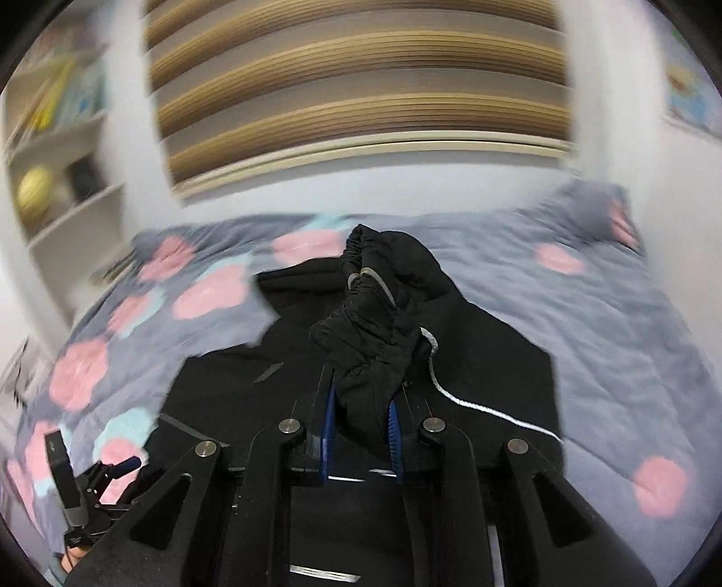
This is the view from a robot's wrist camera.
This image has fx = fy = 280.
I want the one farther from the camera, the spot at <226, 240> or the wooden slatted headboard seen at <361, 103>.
The spot at <226, 240> is deeper.
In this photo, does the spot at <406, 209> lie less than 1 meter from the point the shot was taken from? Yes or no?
Yes.
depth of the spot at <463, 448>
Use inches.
Estimated at 2.6 inches.
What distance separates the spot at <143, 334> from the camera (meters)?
Around 0.605 meters.
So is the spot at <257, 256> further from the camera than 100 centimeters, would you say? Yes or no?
No.
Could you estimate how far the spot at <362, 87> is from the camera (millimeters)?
Somewhere near 604 millimeters.
